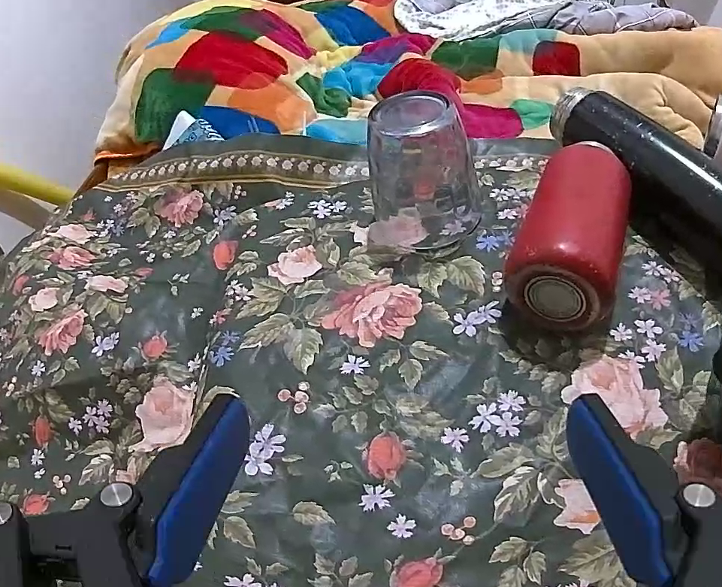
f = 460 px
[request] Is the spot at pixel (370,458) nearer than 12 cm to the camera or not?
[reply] Nope
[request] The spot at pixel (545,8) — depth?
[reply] Roughly 69.6 cm.
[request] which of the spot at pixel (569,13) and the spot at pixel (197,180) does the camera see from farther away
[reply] The farther one is the spot at pixel (569,13).
